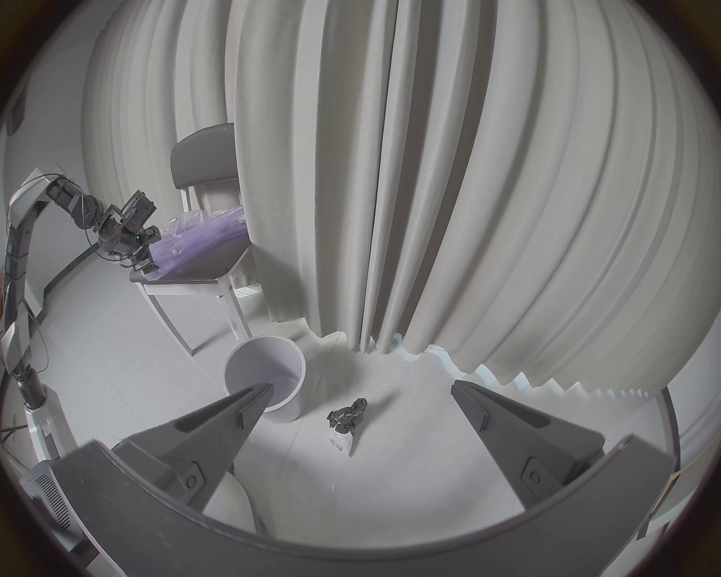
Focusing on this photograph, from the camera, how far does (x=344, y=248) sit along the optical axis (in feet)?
1.890

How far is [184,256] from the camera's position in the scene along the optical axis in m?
0.405

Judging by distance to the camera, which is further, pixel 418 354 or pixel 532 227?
pixel 418 354

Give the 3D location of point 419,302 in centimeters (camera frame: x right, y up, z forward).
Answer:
(19.7, -4.0, 62.5)

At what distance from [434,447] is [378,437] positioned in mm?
196

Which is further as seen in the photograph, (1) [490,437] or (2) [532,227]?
(2) [532,227]

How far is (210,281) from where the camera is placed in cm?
44.3

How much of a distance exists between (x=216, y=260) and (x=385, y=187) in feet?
1.505

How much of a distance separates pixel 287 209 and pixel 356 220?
25.6cm

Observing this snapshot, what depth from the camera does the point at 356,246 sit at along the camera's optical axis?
480mm

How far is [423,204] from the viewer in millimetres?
382

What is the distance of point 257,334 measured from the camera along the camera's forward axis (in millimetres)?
803

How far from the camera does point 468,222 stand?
1.350 feet

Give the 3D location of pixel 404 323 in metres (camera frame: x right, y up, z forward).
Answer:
(0.167, -0.127, 0.717)

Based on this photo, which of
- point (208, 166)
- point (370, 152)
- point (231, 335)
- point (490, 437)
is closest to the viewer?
point (490, 437)

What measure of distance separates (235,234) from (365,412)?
28.81 inches

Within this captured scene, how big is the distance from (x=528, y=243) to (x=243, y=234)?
2.734 feet

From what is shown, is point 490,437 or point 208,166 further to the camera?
point 208,166

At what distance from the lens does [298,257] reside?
66.7 cm

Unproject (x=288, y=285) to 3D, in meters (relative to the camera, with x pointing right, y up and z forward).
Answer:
(-0.279, 0.020, 0.730)

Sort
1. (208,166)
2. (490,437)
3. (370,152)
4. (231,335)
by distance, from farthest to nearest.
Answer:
(231,335) > (208,166) > (370,152) > (490,437)

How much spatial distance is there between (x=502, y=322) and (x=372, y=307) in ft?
1.352

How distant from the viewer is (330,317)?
0.736m
